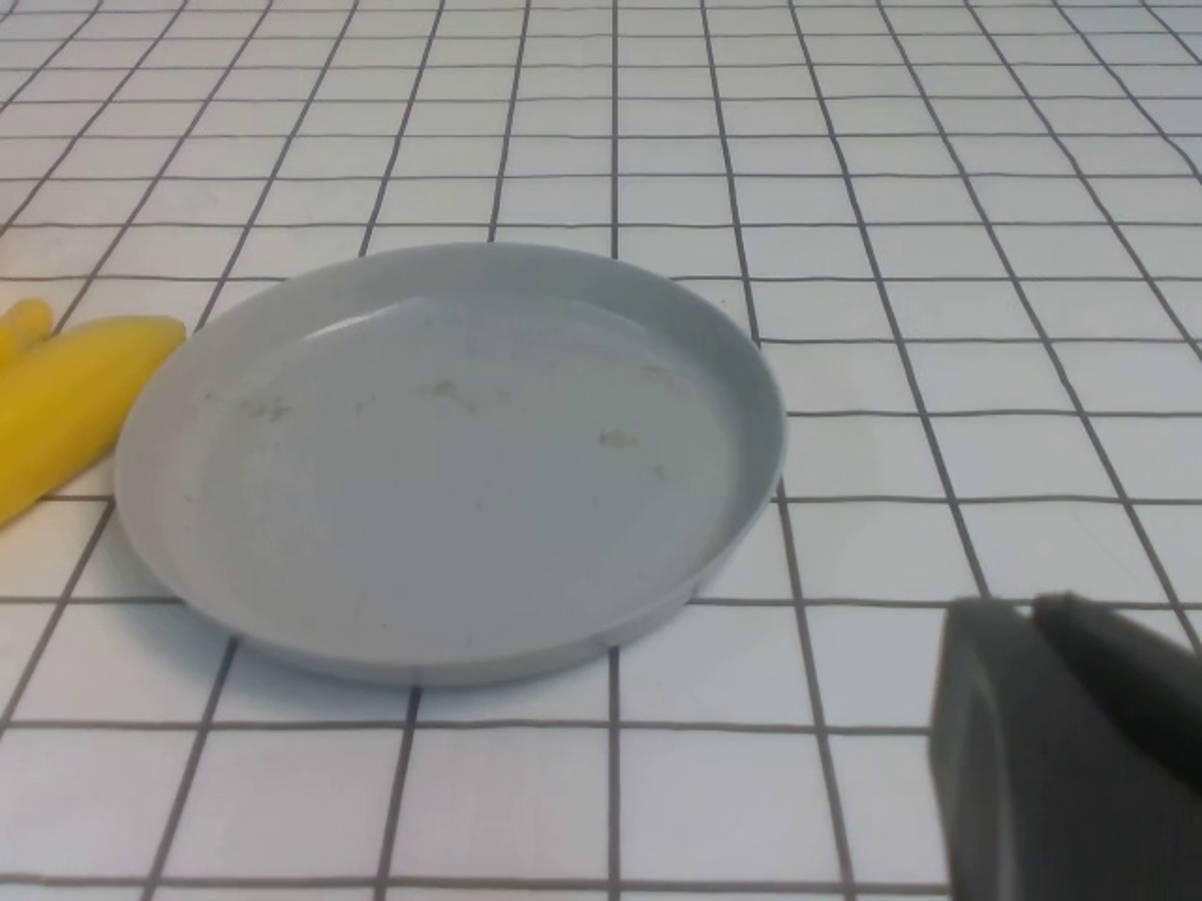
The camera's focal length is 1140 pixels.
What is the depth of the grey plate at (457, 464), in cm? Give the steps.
Physical size ≈ 19.1 cm
Opposite edges: (117, 476), (779, 454)
Apparent size = √((779 − 117)² + (476 − 454)²) = 662 px
Depth = focal length × physical size / apparent size = 1140 × 19.1 / 662 = 32.9 cm
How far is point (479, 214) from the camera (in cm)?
48.9
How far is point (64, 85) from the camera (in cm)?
59.4
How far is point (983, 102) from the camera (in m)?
0.582
